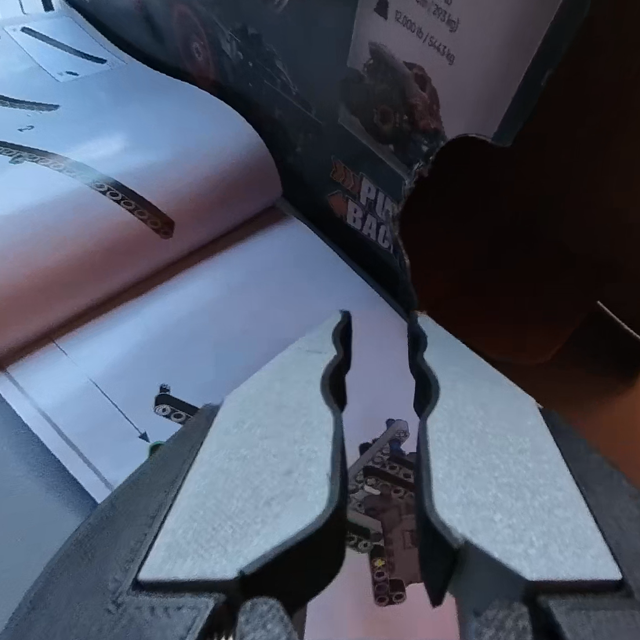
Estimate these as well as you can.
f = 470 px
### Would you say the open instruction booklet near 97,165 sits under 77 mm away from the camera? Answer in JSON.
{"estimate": false}

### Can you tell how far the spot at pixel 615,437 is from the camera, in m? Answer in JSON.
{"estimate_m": 0.182}

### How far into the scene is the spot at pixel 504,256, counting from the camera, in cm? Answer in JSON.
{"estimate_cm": 21.6}

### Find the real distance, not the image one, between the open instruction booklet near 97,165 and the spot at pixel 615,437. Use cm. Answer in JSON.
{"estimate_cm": 23.1}

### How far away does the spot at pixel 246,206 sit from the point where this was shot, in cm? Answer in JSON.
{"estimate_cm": 20.6}

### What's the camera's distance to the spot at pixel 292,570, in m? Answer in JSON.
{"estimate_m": 0.066}

